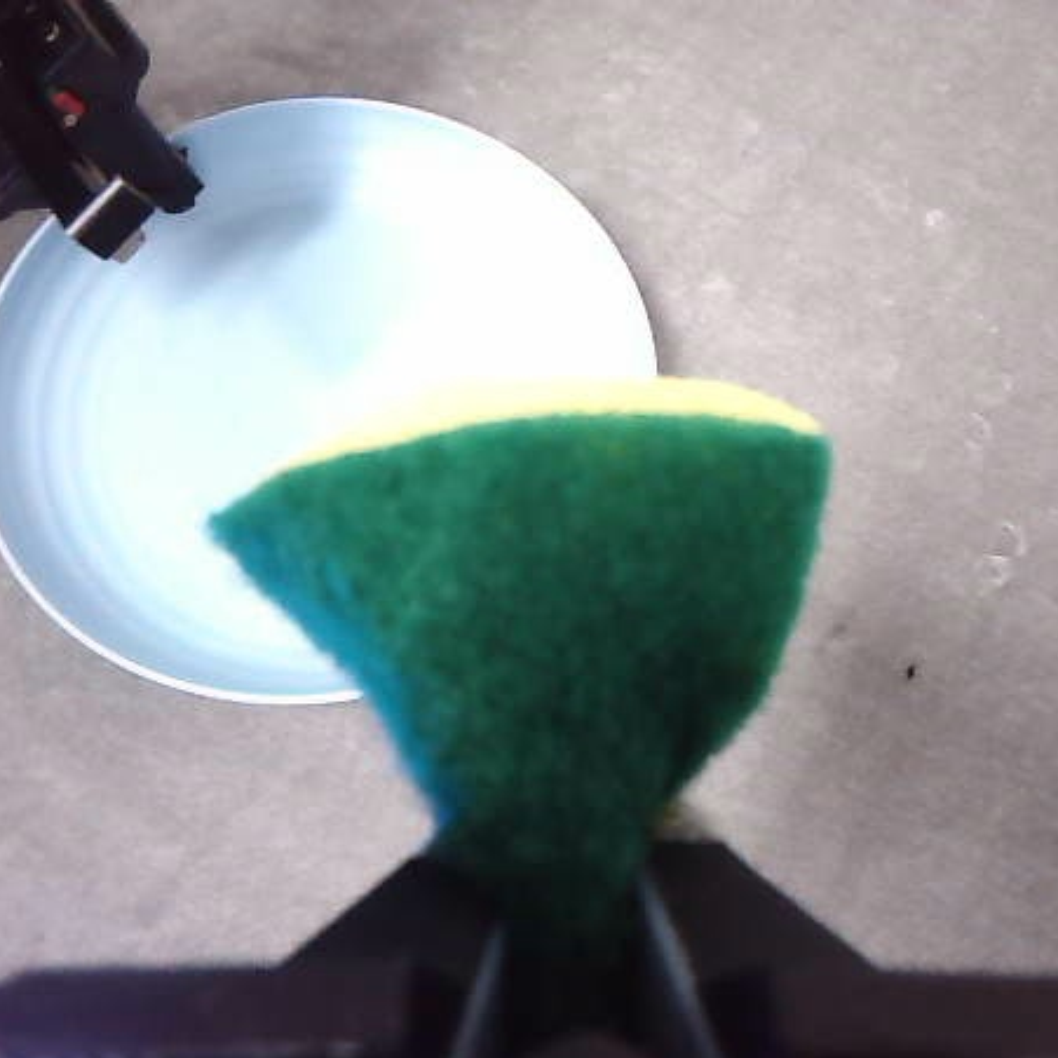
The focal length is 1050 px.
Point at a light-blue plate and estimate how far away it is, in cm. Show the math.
Pixel: (371, 252)
Edge pixels: (55, 616), (495, 141)
Size in pixels = √((495 - 55)² + (616 - 141)²) = 647 px
Physical size ≈ 20.7 cm
Depth = focal length × physical size / size in pixels = 1050 × 20.7 / 647 = 33.6 cm
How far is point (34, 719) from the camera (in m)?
0.304
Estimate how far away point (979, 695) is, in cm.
31.6
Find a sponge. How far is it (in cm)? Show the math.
Pixel: (554, 573)
Edge pixels: (397, 742), (825, 441)
Size in pixels = √((825 - 397)² + (742 - 441)²) = 523 px
Physical size ≈ 4.8 cm
Depth = focal length × physical size / size in pixels = 1050 × 4.8 / 523 = 9.6 cm
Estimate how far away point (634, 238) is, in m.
0.370
